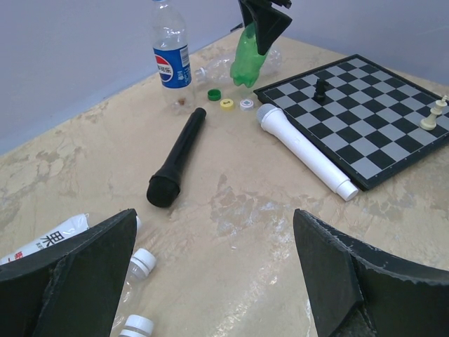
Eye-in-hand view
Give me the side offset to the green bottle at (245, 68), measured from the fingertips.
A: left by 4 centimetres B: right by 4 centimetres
B: right by 4 centimetres

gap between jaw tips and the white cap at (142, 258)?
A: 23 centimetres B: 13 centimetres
A: 23 centimetres

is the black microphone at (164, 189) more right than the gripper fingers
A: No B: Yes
A: No

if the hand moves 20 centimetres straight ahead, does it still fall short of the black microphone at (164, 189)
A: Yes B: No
B: No

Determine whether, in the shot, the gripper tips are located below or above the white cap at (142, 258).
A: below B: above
B: above

